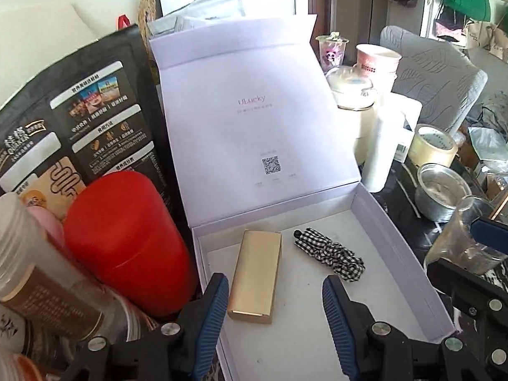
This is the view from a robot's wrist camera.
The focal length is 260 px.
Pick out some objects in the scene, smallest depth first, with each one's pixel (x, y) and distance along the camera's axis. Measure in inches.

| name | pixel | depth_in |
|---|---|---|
| red canister | [119, 227] | 6.8 |
| gold cardboard box | [251, 296] | 9.7 |
| black white checkered scrunchie | [344, 261] | 10.8 |
| white bottle | [385, 135] | 12.0 |
| paper cup | [376, 61] | 14.4 |
| metal bowl | [439, 190] | 14.6 |
| tape roll | [429, 144] | 15.4 |

